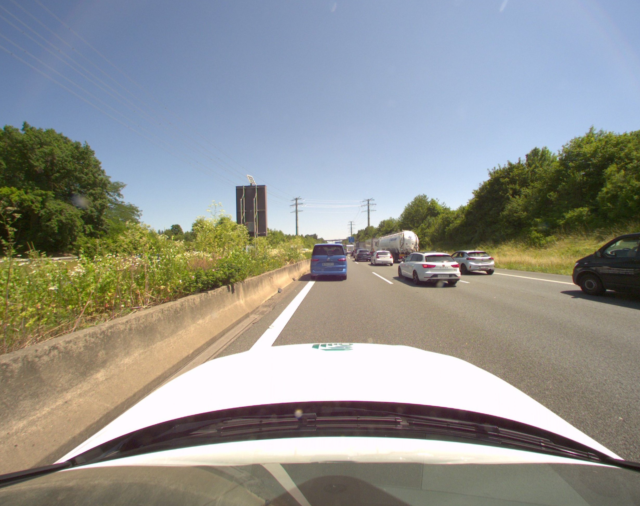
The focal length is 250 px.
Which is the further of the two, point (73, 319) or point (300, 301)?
point (300, 301)

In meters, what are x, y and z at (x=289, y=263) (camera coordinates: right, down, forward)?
(-1.55, 0.56, 13.26)

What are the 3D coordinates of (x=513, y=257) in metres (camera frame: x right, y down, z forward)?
(18.66, 0.38, 23.59)

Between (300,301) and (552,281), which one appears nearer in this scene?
(300,301)

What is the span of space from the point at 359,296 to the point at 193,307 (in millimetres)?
5150

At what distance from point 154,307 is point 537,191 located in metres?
37.3

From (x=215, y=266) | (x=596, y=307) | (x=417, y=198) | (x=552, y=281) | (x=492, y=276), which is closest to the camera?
(x=215, y=266)

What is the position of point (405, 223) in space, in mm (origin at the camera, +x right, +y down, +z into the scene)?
(24751, -8299, 71202)

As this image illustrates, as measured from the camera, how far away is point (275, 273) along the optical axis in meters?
9.81

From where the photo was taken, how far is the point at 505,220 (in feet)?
95.9

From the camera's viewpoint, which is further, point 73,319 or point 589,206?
point 589,206

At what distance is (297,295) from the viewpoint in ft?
28.2

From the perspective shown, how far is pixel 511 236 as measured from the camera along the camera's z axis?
2769 centimetres

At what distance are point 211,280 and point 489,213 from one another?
37235 millimetres

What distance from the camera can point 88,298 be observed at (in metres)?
3.18

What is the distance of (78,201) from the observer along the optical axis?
44.7 metres

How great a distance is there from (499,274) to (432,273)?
306 inches

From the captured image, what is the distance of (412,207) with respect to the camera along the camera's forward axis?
70073mm

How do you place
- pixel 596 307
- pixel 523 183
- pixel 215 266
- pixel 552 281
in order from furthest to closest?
pixel 523 183 > pixel 552 281 > pixel 596 307 > pixel 215 266

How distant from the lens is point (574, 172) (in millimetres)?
22885

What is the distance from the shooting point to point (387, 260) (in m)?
23.8

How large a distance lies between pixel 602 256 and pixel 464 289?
3.93 m

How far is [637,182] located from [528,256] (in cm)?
846
